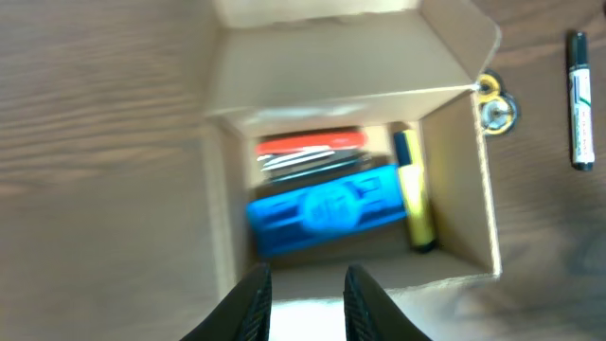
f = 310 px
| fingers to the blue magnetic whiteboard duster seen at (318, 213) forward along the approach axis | 16.5 cm |
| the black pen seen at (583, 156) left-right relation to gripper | right |
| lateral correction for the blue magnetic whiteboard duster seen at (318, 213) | right |
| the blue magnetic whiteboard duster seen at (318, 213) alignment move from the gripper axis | right: 1.2 cm / down: 8.7 cm |
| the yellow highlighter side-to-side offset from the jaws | right: 9.8 cm |
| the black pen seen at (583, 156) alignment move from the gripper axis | right: 27.3 cm / down: 4.7 cm |
